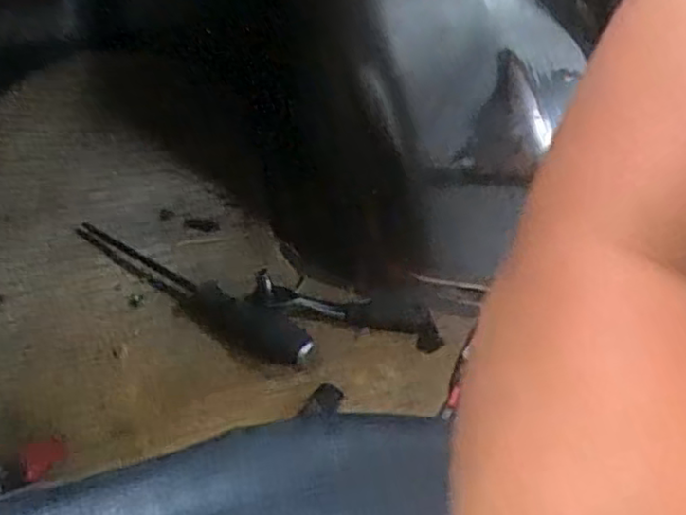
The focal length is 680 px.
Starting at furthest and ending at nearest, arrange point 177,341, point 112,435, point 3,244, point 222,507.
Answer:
point 3,244 → point 177,341 → point 112,435 → point 222,507

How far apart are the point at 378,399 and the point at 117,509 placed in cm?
30.2

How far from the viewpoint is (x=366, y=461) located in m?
0.272

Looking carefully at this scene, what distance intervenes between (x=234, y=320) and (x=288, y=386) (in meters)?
0.080

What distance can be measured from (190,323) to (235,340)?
0.145 ft

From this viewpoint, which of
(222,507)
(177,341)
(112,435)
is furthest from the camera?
(177,341)

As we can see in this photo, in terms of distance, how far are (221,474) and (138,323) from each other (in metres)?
0.342

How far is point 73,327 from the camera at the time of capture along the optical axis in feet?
1.939

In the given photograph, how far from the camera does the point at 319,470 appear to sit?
27.1cm

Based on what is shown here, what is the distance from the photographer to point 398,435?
0.281 metres

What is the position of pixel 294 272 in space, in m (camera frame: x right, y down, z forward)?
(-0.044, 0.013, 0.620)

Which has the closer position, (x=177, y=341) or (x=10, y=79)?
(x=177, y=341)

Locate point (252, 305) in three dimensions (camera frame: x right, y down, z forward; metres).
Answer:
(-0.078, 0.041, 0.588)

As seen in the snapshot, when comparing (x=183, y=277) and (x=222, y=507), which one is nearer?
(x=222, y=507)

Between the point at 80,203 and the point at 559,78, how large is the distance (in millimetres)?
469

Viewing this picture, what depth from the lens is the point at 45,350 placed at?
572 millimetres

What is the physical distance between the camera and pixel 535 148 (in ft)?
1.828

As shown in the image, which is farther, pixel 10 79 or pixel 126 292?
pixel 10 79

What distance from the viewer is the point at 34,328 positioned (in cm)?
58.6

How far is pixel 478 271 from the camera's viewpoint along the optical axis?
1.970 feet

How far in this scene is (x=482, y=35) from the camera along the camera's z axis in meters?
0.576

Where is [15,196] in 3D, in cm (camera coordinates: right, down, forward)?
(-32.7, -6.1, 68.3)

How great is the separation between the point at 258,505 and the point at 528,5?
18.76 inches
